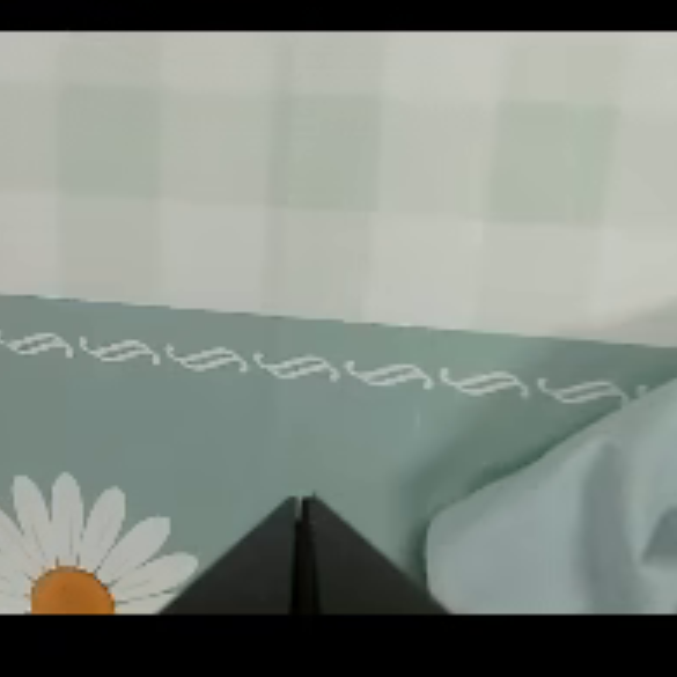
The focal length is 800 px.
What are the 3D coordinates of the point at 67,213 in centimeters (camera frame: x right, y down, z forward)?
(-10.4, -4.8, 30.3)

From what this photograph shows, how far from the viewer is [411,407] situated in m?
0.309

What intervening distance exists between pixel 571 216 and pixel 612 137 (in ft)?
0.097

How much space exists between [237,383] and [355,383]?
1.84 inches

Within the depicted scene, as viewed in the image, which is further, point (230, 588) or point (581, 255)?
point (581, 255)

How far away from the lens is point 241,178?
295 mm

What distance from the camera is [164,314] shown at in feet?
1.013

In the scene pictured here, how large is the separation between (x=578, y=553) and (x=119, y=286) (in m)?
0.209

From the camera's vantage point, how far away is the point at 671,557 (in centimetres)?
31.4

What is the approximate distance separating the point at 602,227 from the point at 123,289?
179 mm

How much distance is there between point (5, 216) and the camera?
30.4 centimetres

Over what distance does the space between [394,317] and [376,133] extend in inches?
2.64

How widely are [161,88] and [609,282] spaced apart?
0.580ft

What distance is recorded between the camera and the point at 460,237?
294mm

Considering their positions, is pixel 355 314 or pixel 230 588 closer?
pixel 230 588

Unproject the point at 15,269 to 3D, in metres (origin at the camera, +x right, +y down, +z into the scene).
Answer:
(-0.127, -0.027, 0.308)

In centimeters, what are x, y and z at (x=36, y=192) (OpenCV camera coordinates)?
(-11.6, -5.6, 30.1)

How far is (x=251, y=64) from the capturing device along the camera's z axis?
0.941 feet

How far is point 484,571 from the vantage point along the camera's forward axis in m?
0.323

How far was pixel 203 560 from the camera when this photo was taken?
1.080 ft
